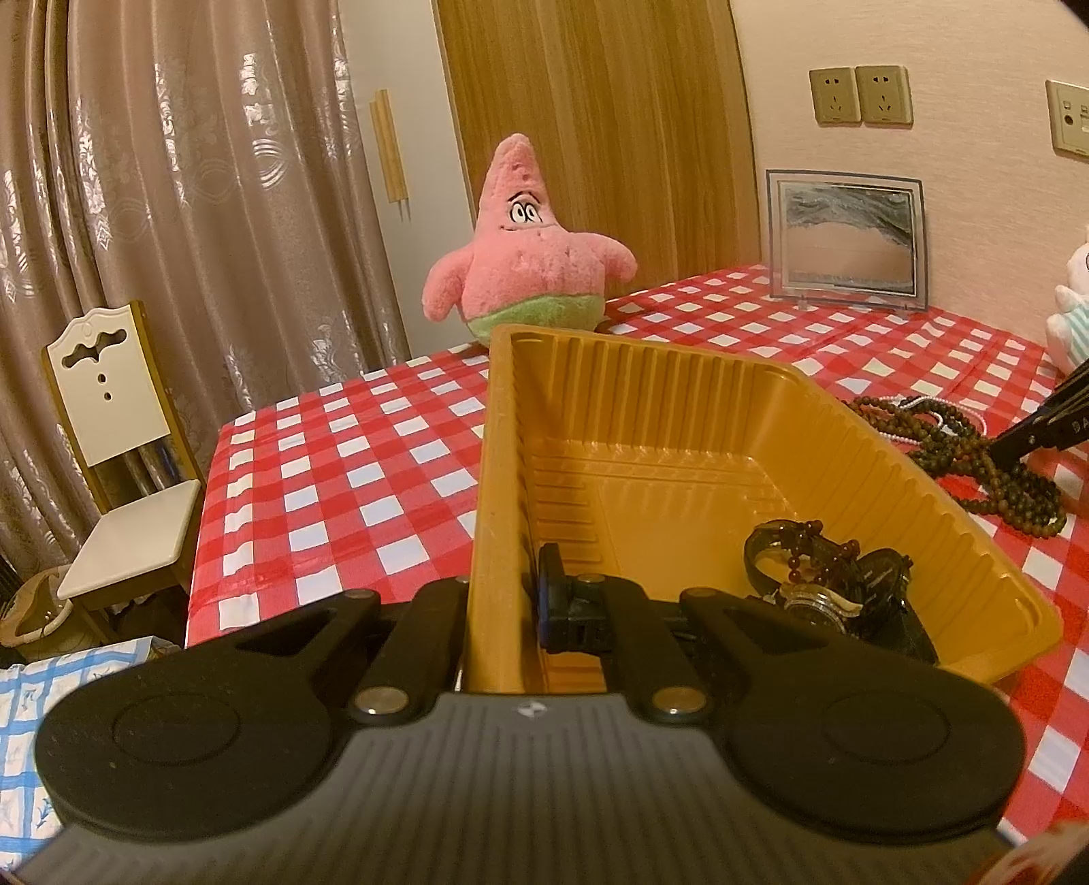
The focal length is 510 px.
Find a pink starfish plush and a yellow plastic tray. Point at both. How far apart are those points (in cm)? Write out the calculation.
Pink starfish plush: pixel (523, 268), depth: about 50.2 cm
Yellow plastic tray: pixel (644, 456), depth: about 31.6 cm
Gap in the image plane: about 19.9 cm
Depth gap = 50.2 - 31.6 = 18.6 cm
Straight-line distance = sqrt(gap in the image plane^2 + depth gap^2) = sqrt(19.9^2 + 18.6^2) = 27.2 cm
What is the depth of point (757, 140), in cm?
70.4
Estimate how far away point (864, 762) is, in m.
0.04
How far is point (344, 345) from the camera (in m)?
1.37
